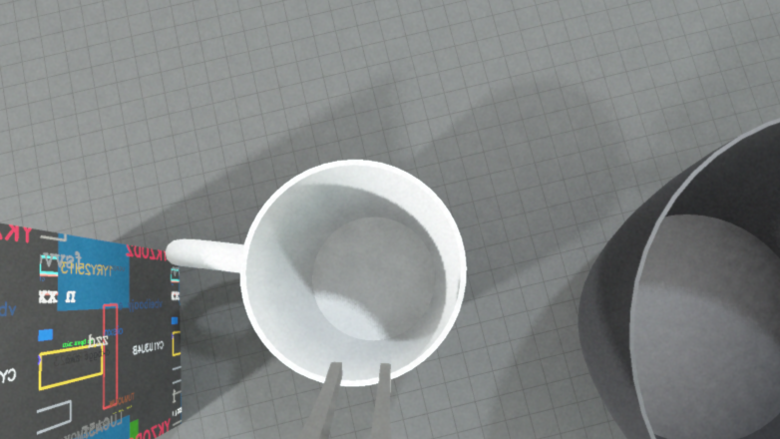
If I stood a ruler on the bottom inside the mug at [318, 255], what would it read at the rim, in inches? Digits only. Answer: 2.9
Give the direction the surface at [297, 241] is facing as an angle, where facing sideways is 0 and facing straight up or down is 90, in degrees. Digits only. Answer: 5
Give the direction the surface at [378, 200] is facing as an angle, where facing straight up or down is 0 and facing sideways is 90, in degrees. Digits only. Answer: 85
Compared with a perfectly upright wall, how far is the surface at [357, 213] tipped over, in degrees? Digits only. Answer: 7
